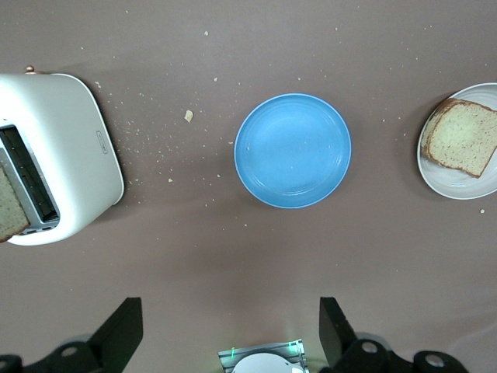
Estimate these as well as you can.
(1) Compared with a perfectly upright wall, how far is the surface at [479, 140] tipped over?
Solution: Around 85 deg
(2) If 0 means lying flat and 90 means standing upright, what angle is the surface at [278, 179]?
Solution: Around 2 deg
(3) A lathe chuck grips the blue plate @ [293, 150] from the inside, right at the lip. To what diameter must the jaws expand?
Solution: Around 7.4 inches
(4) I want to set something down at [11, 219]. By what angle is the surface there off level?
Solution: Around 87 deg
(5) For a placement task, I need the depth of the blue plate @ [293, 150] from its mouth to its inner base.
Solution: Around 0.6 inches
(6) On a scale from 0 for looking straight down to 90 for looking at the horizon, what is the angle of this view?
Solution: Around 19 deg
